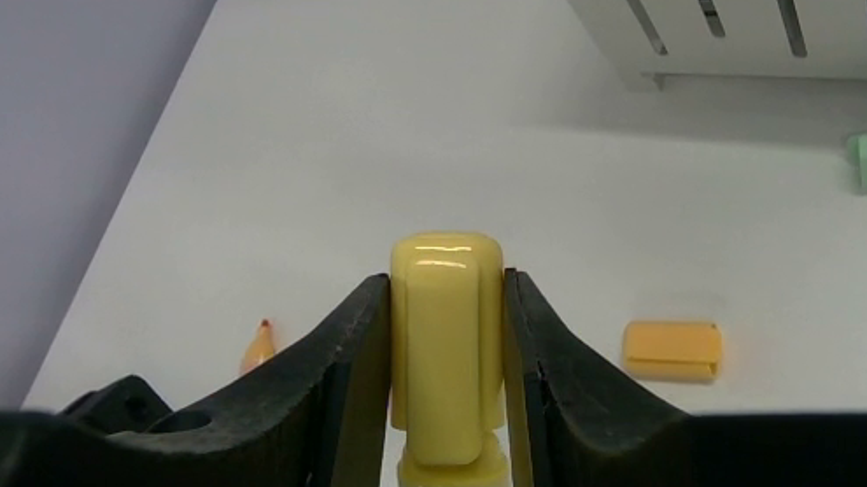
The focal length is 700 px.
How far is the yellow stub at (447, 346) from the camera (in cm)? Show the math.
Real size ~ 4.6 cm
Edge pixels: (447, 233), (447, 465)
Size in pixels = 465 - 233 = 232 px
Distance from the camera = focal length * real size / size in pixels = 700 * 4.6 / 232 = 13.9 cm
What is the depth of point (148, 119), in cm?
66.2
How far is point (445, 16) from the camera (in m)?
0.485
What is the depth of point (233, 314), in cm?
47.6
